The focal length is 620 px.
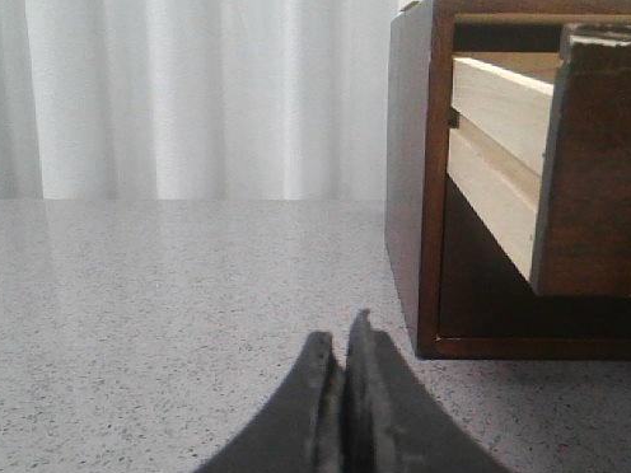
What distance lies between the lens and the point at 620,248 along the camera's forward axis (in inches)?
7.26

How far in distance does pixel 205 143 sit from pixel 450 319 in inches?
19.82

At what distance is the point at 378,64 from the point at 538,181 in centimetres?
58.5

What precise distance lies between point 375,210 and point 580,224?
1.873ft

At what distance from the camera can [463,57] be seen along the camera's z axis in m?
0.33

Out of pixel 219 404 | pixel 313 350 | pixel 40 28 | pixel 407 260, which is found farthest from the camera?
pixel 40 28

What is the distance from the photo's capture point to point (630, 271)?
0.610 feet

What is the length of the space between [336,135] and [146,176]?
246 millimetres

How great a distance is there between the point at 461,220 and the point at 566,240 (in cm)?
16.7

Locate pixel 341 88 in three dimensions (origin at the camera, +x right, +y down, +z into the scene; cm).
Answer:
(3.2, -18.3, 76.7)

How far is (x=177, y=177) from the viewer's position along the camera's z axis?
806 millimetres

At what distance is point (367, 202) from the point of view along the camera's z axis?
0.79 meters

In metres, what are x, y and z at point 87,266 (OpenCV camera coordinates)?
(-0.199, 0.026, 0.560)

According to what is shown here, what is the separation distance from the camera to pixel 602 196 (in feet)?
0.59

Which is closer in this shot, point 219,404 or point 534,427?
point 534,427

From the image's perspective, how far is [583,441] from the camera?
29.6 cm

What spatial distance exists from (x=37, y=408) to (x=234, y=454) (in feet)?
1.00

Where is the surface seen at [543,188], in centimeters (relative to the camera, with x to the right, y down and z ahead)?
(6.9, -1.4, 18.5)

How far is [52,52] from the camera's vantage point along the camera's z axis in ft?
2.48

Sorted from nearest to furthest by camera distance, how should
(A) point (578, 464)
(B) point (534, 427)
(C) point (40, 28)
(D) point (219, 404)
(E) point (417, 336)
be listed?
(A) point (578, 464) → (B) point (534, 427) → (D) point (219, 404) → (E) point (417, 336) → (C) point (40, 28)

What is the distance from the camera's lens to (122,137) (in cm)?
79.1

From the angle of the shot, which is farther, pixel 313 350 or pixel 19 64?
pixel 19 64
